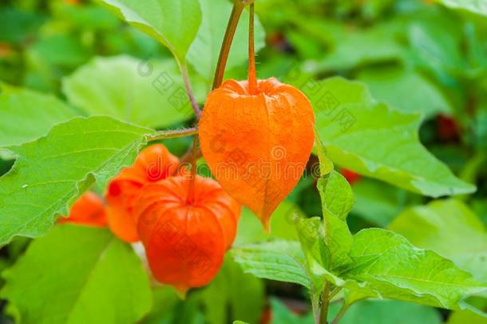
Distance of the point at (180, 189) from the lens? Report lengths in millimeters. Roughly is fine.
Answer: Approx. 405mm
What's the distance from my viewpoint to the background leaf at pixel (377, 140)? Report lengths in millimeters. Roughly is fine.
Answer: Approx. 435mm
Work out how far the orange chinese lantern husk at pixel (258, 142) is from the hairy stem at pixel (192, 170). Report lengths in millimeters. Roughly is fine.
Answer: Approx. 59mm
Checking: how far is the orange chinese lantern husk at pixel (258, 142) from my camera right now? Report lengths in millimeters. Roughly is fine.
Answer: Approx. 341mm
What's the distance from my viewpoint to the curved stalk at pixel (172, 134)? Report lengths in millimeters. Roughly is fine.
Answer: Approx. 384mm
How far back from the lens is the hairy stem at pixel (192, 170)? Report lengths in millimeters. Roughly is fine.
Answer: Approx. 394mm
